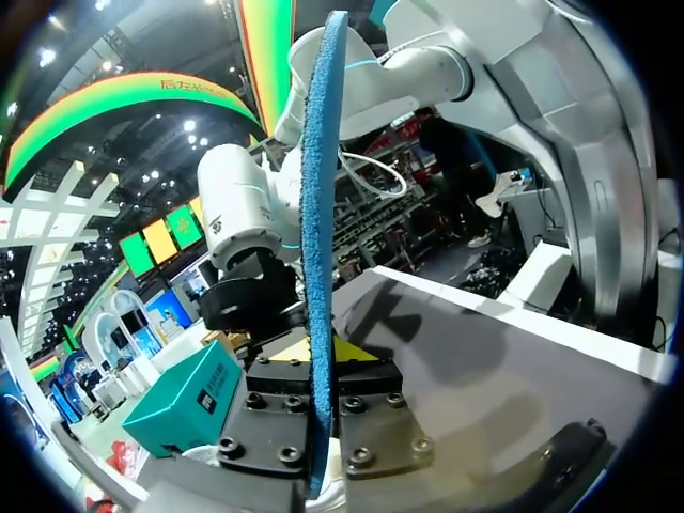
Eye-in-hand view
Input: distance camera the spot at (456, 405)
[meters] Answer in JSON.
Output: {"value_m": 0.214}
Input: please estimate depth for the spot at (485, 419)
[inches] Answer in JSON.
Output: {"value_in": 6.5}
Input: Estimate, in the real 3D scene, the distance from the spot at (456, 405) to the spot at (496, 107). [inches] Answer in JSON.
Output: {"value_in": 19.3}
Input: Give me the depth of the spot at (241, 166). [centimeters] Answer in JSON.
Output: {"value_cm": 27.5}
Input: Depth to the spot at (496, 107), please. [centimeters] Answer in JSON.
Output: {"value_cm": 26.6}
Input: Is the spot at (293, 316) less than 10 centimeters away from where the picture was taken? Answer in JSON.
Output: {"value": false}
